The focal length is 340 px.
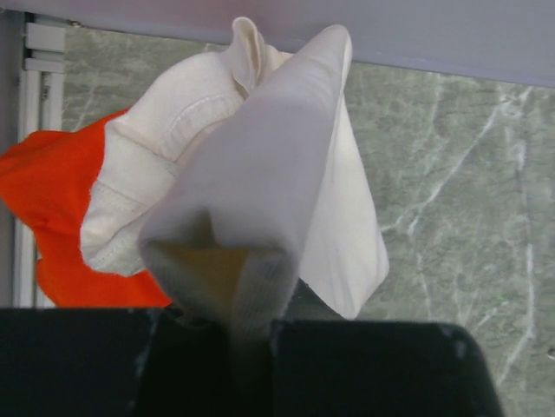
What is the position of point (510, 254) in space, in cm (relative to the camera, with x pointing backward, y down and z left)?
(-35.5, 4.7, -24.7)

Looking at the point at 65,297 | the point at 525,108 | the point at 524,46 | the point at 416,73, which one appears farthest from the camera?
the point at 525,108

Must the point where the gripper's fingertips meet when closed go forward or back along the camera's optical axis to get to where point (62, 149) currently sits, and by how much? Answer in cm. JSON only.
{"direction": "forward", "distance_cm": 9.4}

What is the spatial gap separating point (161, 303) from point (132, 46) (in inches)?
8.43

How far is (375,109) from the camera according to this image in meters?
0.322

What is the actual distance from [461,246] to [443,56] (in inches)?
7.26

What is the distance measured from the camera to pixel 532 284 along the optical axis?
0.361 meters

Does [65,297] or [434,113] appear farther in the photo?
[434,113]

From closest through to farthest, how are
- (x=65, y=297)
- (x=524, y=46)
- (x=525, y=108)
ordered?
(x=65, y=297) < (x=524, y=46) < (x=525, y=108)

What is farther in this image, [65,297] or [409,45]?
[409,45]

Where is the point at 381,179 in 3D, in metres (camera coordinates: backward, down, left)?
(-0.326, -0.030, -0.101)

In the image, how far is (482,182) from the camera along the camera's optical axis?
0.346 meters

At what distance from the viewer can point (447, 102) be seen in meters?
0.335

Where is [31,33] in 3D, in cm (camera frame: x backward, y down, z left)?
(-27.7, -14.6, 20.2)

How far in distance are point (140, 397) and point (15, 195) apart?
26.7cm

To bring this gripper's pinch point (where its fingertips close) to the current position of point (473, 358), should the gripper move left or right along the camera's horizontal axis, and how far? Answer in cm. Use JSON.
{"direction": "right", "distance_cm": 2.5}

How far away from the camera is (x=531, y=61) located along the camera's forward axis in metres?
0.301

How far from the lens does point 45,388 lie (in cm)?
2.9

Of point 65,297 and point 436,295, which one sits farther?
point 436,295

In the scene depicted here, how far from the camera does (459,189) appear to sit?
34.1 centimetres

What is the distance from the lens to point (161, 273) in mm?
82

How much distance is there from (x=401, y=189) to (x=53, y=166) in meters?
0.297

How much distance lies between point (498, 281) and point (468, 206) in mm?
88

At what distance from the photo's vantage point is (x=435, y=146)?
0.335 metres

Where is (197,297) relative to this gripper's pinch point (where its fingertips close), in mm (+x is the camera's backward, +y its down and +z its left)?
(67, 3, 13)

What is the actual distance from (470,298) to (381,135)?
0.193m

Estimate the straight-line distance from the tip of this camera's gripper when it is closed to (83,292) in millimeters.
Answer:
180
